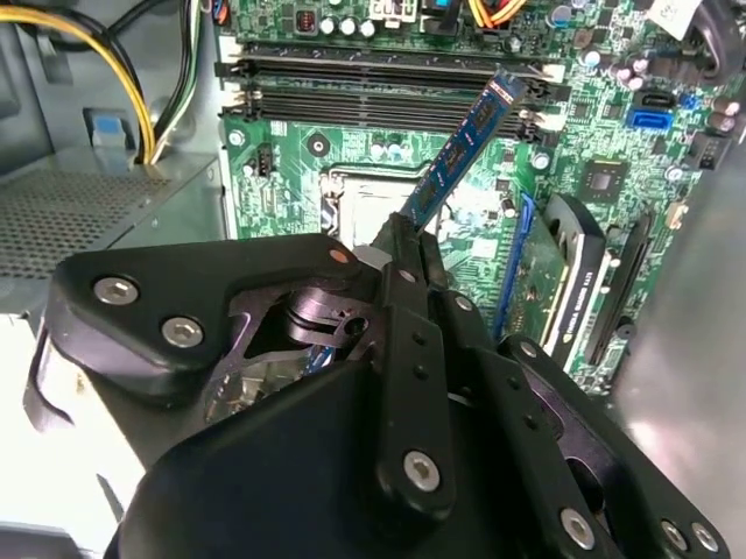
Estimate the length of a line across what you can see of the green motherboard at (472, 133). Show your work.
Actual size ≈ 24.7 cm
Edge pixels: (227, 25), (679, 225)
Size in the image = √((679 - 227)² + (225 - 25)²) = 494 px
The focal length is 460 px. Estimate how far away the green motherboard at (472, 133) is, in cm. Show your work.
Depth = focal length · actual size / size in the image = 460 · 24.7 / 494 = 23.0 cm
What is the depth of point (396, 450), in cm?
6.6
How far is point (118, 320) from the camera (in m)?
0.069
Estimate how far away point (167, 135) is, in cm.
23.6
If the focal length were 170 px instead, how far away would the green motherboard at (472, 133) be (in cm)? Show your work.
Depth = focal length · actual size / size in the image = 170 · 24.7 / 494 = 8.5 cm
